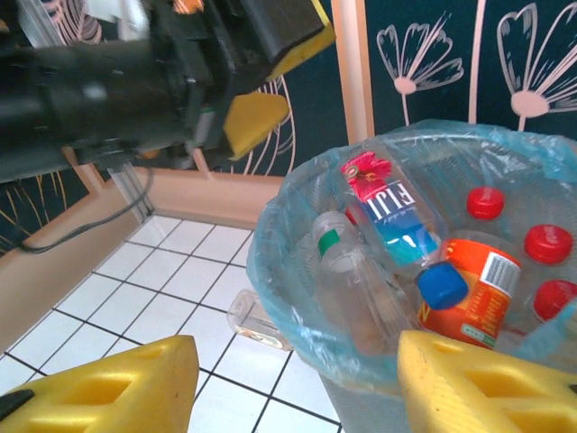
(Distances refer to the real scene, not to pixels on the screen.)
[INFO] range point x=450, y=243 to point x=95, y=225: 81cm
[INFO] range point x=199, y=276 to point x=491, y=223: 52cm
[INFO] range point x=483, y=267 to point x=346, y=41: 35cm
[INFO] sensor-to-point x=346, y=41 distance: 47cm
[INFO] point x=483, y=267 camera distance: 26cm
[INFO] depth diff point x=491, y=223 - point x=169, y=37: 16cm
